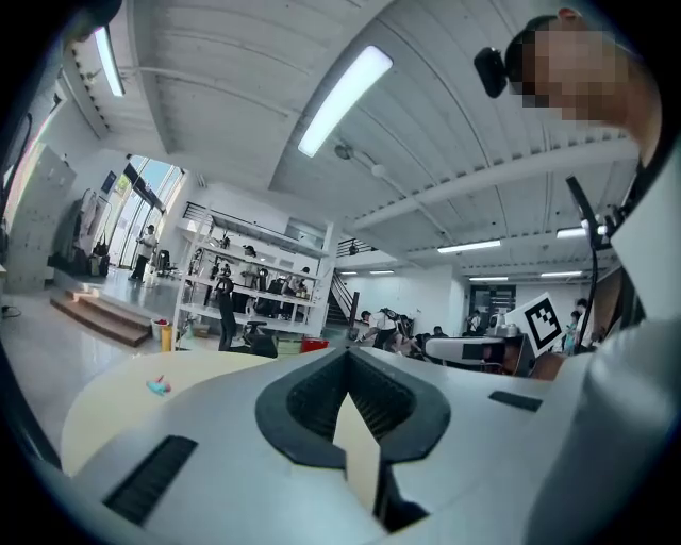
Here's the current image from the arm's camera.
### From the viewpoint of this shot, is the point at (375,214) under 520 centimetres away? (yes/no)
yes

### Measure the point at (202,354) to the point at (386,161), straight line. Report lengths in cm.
244 centimetres

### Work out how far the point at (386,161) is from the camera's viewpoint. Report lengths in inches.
68 inches

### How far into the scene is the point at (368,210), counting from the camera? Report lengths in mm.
2906 millimetres

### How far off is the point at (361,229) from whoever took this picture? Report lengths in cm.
358 centimetres

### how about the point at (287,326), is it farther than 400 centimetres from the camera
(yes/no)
no

